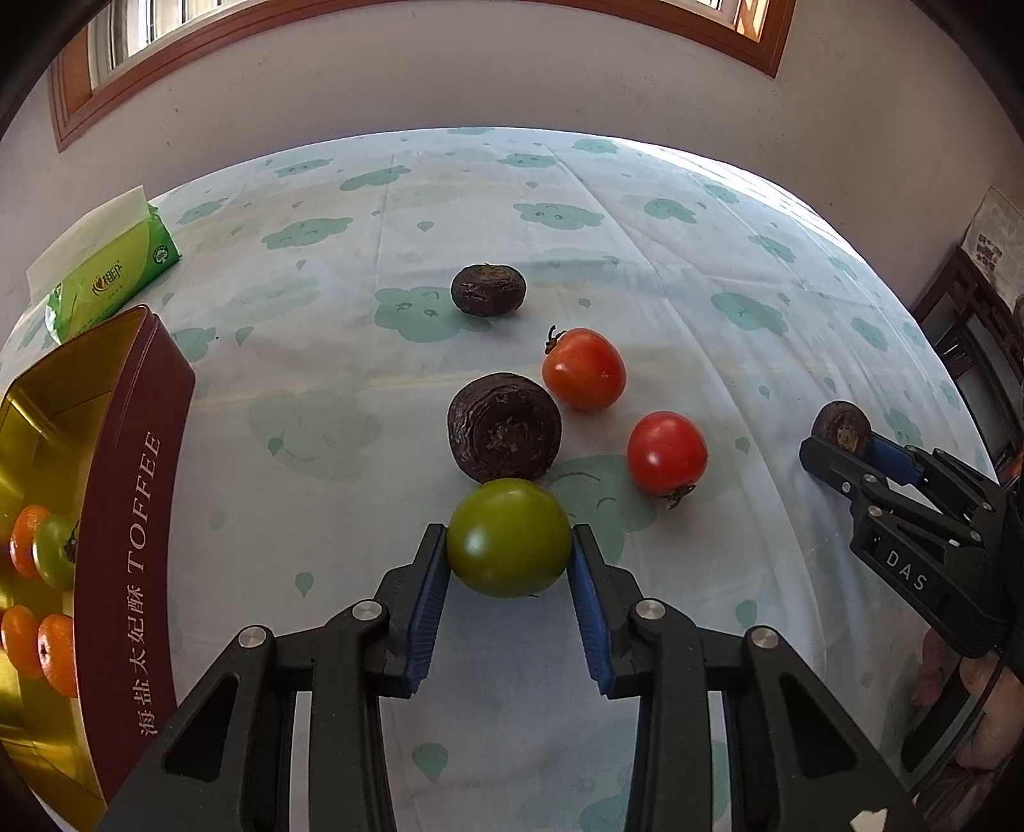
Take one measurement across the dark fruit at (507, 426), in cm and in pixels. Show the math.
Physical size ≈ 4.0 cm
Opposite edges: (447, 429), (562, 425)
Apparent size = √((562 − 447)² + (429 − 425)²) = 115 px
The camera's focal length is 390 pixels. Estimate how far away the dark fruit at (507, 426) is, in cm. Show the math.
Distance from the camera = focal length × physical size ÷ apparent size = 390 × 4.0 ÷ 115 = 13.6 cm
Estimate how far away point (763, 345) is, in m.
0.206
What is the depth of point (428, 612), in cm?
8.3
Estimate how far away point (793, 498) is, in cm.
15.1
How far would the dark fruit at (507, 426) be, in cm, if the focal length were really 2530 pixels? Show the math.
Distance from the camera = focal length × physical size ÷ apparent size = 2530 × 4.0 ÷ 115 = 88.0 cm
